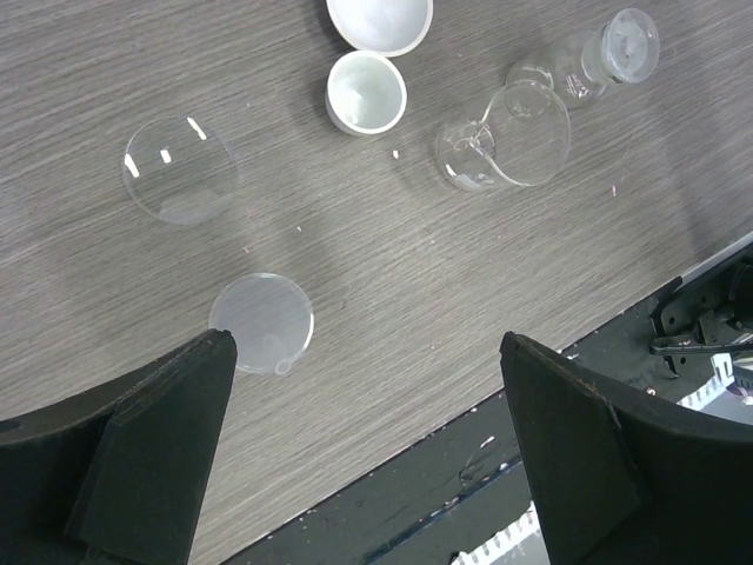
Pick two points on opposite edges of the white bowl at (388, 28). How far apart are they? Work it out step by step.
Physical size ≈ 5.4 cm
Edges: (338, 28), (427, 28)
Size in pixels = 427 − 338 = 89 px
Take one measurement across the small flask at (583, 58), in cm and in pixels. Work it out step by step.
Physical size ≈ 3.8 cm
Edges: (572, 34), (600, 94)
Size in pixels = √((600 − 572)² + (94 − 34)²) = 66 px
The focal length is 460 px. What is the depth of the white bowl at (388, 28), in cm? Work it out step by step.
Depth = focal length × physical size / size in pixels = 460 × 5.4 / 89 = 27.9 cm
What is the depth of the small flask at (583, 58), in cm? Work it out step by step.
Depth = focal length × physical size / size in pixels = 460 × 3.8 / 66 = 26.5 cm
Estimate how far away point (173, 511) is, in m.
0.103
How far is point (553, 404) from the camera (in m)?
0.107
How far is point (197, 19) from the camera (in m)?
0.257
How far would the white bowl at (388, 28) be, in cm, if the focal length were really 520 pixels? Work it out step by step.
Depth = focal length × physical size / size in pixels = 520 × 5.4 / 89 = 31.6 cm
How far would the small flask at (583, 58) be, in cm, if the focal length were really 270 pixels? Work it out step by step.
Depth = focal length × physical size / size in pixels = 270 × 3.8 / 66 = 15.5 cm
